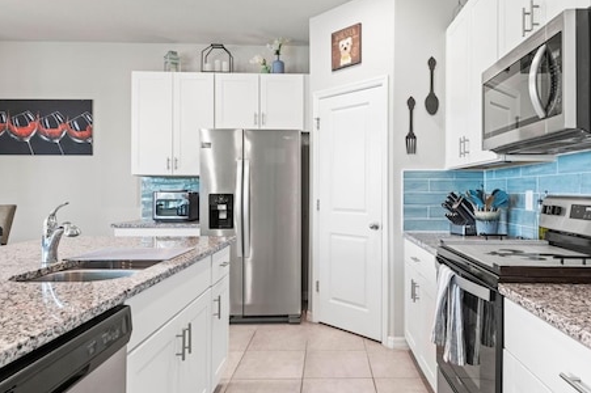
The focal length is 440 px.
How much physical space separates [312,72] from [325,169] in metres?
0.89

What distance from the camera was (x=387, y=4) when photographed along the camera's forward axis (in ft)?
10.7

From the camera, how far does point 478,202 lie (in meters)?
2.78

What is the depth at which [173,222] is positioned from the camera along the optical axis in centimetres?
423

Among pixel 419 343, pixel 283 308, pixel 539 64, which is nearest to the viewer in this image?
pixel 539 64

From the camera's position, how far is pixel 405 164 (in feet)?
10.5

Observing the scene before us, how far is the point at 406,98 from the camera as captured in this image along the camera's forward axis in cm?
321

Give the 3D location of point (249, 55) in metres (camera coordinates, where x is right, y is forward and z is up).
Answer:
(-0.48, 4.76, 1.50)

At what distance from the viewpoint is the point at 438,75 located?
318 centimetres

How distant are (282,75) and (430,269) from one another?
2.58 metres

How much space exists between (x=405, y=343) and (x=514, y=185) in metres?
1.38

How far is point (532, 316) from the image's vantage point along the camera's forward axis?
1.11m

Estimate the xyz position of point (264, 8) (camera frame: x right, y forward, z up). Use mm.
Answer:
(-258, 3780, 1594)

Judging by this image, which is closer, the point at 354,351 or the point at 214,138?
the point at 354,351

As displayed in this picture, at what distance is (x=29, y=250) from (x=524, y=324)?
203 centimetres

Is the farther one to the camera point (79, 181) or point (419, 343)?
point (79, 181)

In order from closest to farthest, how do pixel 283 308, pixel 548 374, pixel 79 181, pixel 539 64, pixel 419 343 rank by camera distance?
pixel 548 374
pixel 539 64
pixel 419 343
pixel 283 308
pixel 79 181

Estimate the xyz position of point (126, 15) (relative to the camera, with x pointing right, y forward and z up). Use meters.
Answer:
(-1.47, 4.02, 1.60)

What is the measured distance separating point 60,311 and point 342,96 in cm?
294

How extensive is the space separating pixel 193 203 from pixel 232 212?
1.72 ft

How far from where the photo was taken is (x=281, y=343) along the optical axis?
336cm

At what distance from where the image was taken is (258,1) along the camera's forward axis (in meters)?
3.66

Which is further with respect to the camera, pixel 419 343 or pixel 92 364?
pixel 419 343
